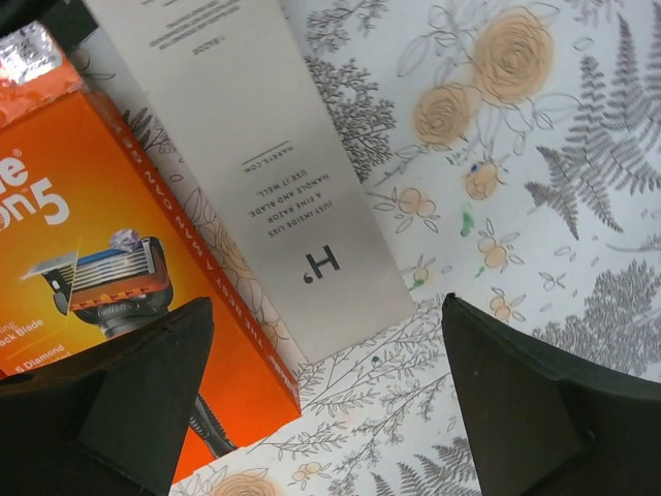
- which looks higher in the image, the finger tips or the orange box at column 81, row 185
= the orange box at column 81, row 185
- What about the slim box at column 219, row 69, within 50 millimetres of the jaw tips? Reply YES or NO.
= NO
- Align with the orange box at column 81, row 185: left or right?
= left
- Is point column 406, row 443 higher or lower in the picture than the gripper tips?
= lower
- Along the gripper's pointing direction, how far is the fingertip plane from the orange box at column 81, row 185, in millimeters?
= 38
